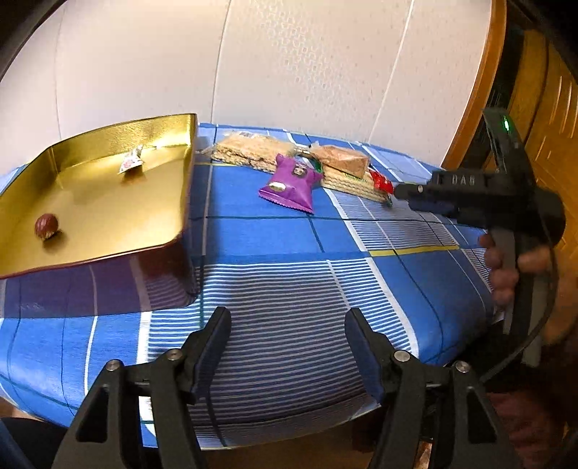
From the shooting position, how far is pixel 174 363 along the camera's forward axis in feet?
0.22

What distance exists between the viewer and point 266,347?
4.58 inches

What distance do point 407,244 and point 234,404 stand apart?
0.702 feet

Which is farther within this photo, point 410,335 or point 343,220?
point 343,220

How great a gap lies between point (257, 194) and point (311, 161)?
8.3 centimetres

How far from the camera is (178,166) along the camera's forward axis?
0.23 metres

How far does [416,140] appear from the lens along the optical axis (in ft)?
1.73

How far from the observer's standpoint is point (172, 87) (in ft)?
0.99

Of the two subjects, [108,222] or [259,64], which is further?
[259,64]

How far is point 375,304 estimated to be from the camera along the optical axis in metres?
0.15

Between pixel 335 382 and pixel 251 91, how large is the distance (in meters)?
0.48

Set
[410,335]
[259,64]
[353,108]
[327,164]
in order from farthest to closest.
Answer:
1. [353,108]
2. [259,64]
3. [327,164]
4. [410,335]

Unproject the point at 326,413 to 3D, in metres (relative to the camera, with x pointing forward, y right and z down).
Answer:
(0.100, 0.023, 0.095)

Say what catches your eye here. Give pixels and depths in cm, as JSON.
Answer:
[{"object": "blue checked tablecloth", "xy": [275, 274], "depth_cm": 15.3}, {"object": "open tin", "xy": [108, 202], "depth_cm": 17.1}, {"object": "small white-wrapped candy", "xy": [131, 161], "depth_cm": 19.6}, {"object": "brown wrapped block", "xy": [343, 161], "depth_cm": 24.4}, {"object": "small red wrapper", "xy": [382, 180], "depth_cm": 24.2}, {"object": "purple snack packet", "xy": [291, 183], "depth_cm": 20.5}]

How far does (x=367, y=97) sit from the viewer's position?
1.361 feet

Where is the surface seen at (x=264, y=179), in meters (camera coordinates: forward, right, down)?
(0.244, -0.025, -0.080)

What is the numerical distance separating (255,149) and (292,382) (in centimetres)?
25.0

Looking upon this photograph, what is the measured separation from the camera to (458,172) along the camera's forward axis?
11.8 cm
